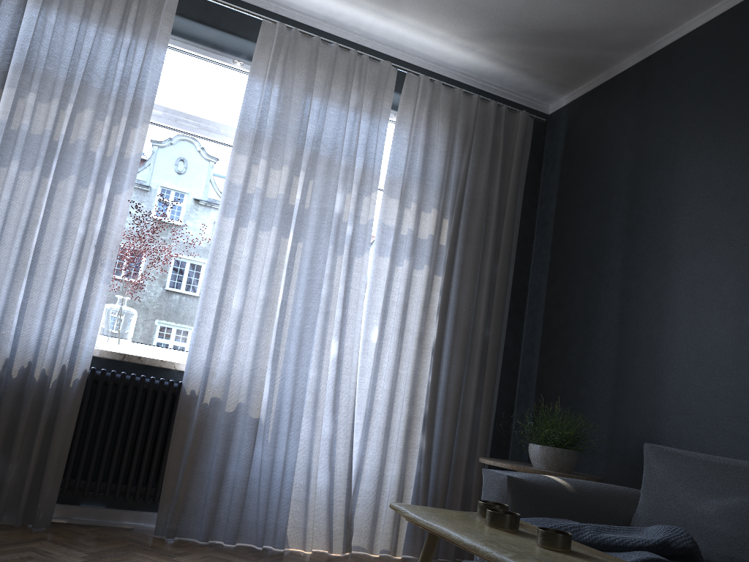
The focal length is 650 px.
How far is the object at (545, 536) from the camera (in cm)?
137.2
